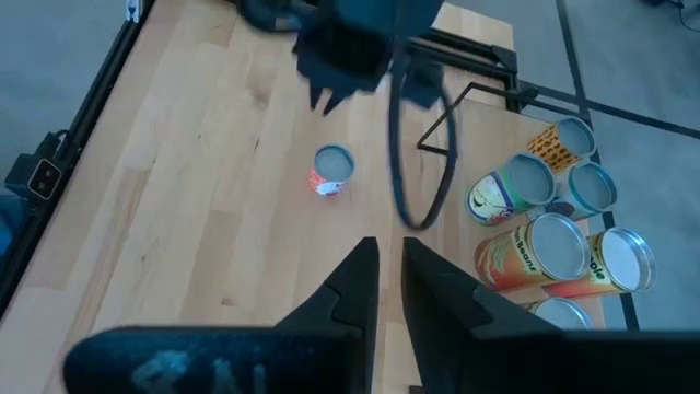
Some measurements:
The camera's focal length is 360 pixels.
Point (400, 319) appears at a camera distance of 21 in.
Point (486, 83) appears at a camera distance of 30 in.
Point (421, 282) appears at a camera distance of 3 in.
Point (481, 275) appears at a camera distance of 17 in.
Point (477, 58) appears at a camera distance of 31 in.
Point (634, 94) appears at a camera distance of 99 in.
